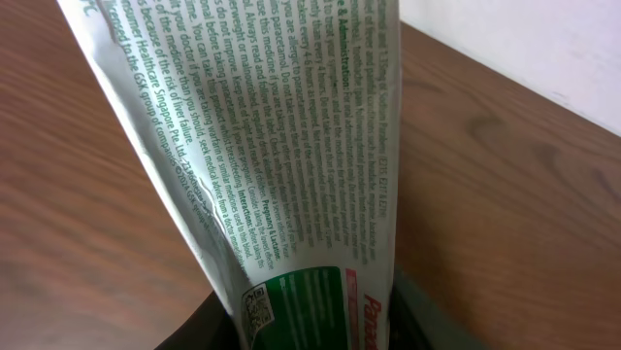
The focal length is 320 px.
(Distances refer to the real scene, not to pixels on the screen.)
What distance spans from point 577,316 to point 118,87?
0.386m

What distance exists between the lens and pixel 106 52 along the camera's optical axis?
0.174ft

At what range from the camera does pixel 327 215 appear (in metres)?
0.069

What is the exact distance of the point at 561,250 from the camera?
301mm

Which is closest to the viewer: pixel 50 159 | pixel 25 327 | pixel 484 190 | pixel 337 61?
pixel 337 61

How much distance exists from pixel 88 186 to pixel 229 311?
7.20 inches

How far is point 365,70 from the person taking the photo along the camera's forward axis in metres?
0.061

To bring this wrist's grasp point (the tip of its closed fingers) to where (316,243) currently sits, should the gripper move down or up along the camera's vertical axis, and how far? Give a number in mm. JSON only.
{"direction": "up", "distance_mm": 19}

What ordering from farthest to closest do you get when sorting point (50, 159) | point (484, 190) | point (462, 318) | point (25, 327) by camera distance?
point (484, 190) → point (462, 318) → point (50, 159) → point (25, 327)

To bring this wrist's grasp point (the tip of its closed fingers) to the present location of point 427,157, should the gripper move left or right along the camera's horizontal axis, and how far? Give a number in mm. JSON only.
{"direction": "right", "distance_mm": 108}

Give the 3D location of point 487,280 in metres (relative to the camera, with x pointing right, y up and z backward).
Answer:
(0.153, -0.091, -0.266)

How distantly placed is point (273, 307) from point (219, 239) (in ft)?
0.071

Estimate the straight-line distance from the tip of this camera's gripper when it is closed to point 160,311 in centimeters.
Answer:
14.2

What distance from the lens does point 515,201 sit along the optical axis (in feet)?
0.987

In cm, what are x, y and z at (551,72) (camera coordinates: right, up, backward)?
(24.6, 10.2, -31.5)

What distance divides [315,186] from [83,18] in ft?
0.163

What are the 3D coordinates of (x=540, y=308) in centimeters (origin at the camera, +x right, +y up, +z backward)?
(20.5, -11.8, -27.4)

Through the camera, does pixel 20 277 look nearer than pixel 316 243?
No

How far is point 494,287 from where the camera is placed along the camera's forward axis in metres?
0.266

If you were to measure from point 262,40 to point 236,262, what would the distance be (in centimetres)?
4.5

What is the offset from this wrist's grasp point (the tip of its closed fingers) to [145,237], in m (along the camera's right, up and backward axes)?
(-0.105, -0.006, -0.107)

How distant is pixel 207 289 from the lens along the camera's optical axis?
20.4 centimetres

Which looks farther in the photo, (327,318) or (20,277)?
(20,277)

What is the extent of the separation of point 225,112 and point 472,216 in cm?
28.0

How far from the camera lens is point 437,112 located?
0.995ft

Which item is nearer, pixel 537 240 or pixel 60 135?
pixel 60 135

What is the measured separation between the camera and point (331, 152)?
6.5 centimetres
